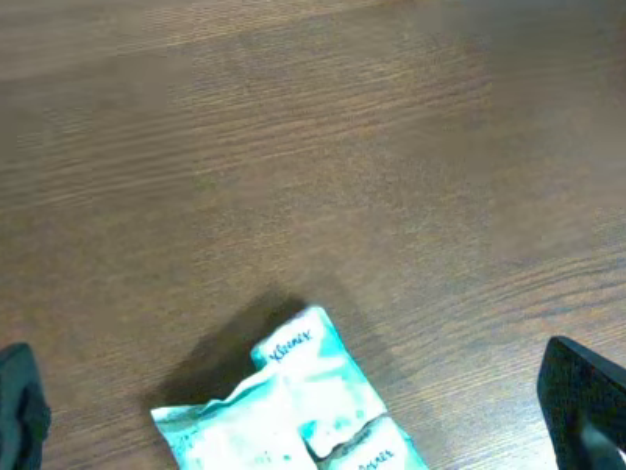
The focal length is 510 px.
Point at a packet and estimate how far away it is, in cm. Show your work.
Pixel: (334, 398)
Opposite edges: (282, 327), (353, 436)
Size in the image = √((353 - 282)² + (436 - 327)²) = 130 px
Real size ≈ 7.6 cm
Distance from the camera = focal length × real size / size in the image = 510 × 7.6 / 130 = 29.8 cm
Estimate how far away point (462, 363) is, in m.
0.341
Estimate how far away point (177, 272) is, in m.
0.341
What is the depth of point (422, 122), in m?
0.386
